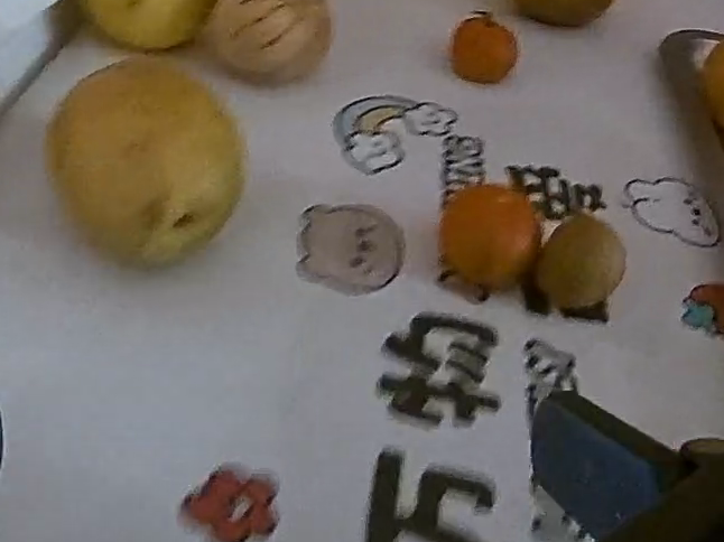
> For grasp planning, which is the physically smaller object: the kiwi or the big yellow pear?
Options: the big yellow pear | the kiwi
the kiwi
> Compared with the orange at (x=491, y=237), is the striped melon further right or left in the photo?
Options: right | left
left
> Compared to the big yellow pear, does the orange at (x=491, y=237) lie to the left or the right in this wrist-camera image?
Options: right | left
right
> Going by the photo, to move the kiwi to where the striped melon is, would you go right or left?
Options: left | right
left
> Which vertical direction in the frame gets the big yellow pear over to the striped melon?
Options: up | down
up
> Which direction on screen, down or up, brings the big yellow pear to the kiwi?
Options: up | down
down
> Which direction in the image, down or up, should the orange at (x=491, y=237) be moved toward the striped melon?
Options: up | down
up
